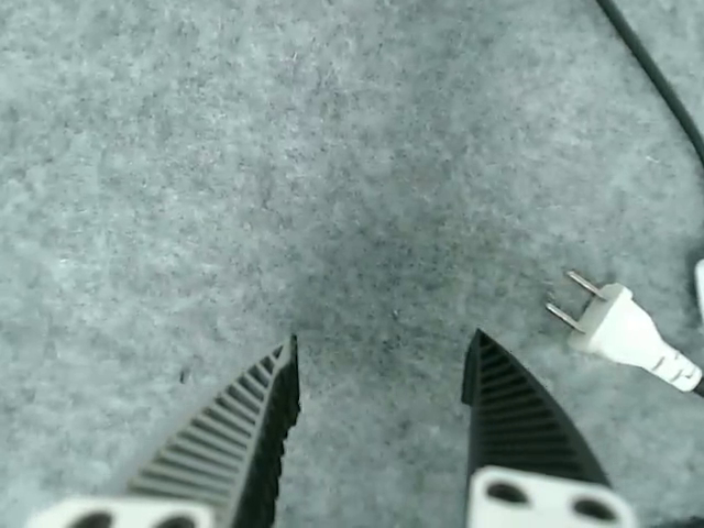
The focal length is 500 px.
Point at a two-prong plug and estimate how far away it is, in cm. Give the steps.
Location: (616, 328)
Opposite edges: (615, 362), (638, 305)
Apparent size = sqrt((638 - 615)^2 + (362 - 305)^2) = 61 px
Physical size: about 2.0 cm
Distance = focal length * physical size / apparent size = 500 * 2.0 / 61 = 16.4 cm
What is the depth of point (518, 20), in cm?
17.0
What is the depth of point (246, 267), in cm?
15.6
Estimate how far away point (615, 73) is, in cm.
17.2
